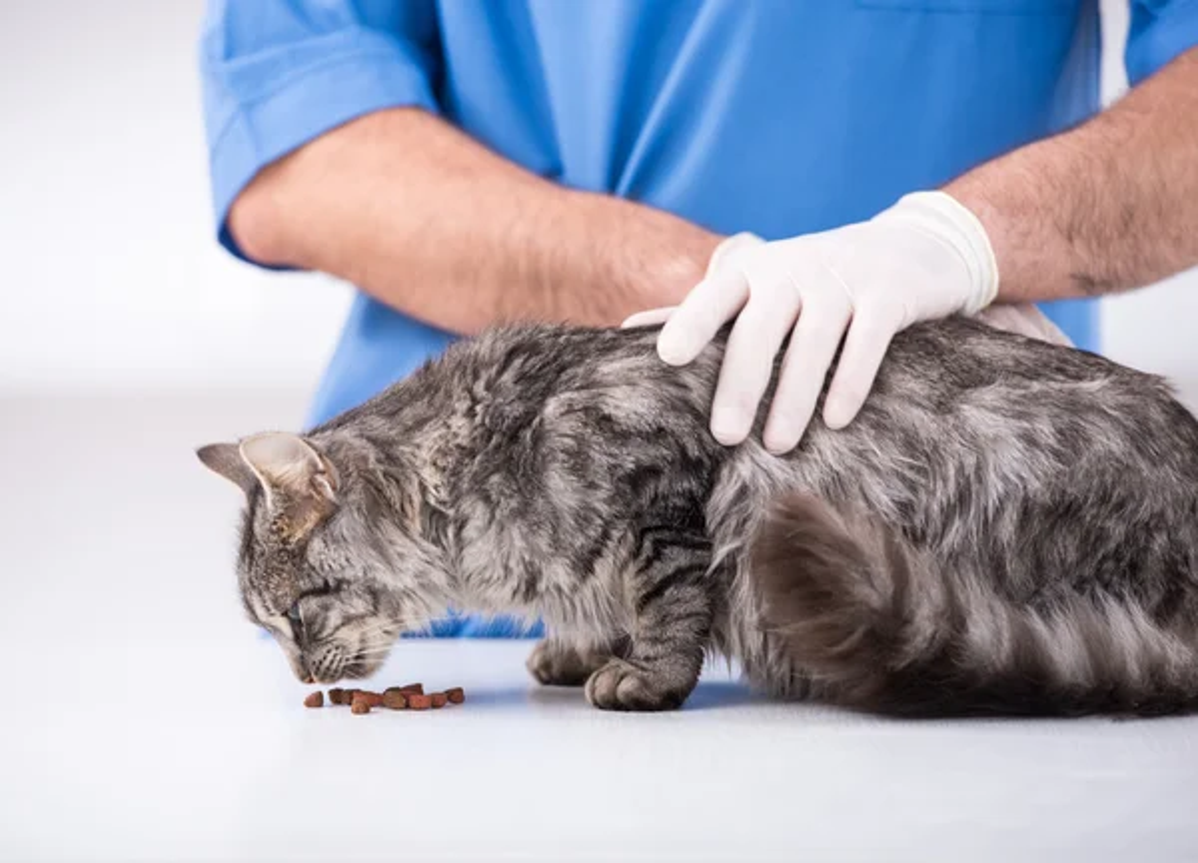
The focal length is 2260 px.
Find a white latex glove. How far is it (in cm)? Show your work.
Pixel: (825, 308)
Endpoints: (673, 364), (985, 232)
Apparent size = sqrt((985 - 673)^2 + (364 - 232)^2) = 339 px
Physical size ≈ 17.5 cm
Distance from the camera = focal length * physical size / apparent size = 2260 * 17.5 / 339 = 116.7 cm
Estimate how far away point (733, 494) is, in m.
1.098
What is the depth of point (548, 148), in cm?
147.3
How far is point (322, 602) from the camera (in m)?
1.149
